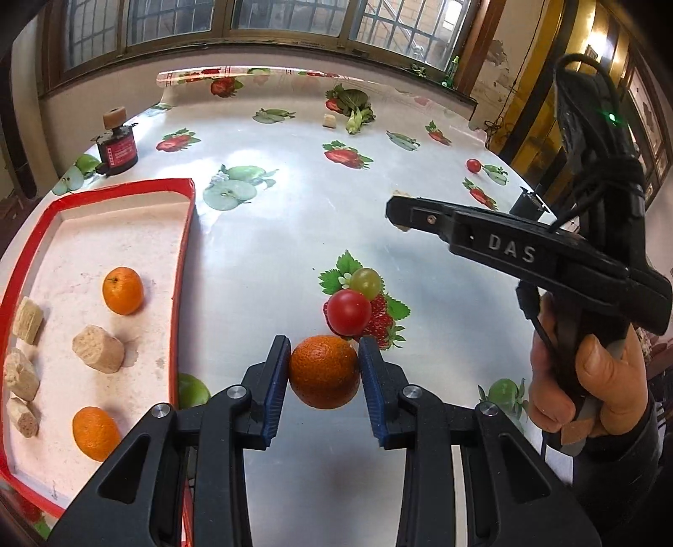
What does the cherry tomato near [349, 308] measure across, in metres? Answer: About 0.031 m.
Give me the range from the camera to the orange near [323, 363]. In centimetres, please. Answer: About 10.3 cm.
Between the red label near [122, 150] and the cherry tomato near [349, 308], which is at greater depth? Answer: The red label.
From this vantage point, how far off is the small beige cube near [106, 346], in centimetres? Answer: About 11.5 cm.
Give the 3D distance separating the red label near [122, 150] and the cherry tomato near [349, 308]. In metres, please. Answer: About 0.349 m.
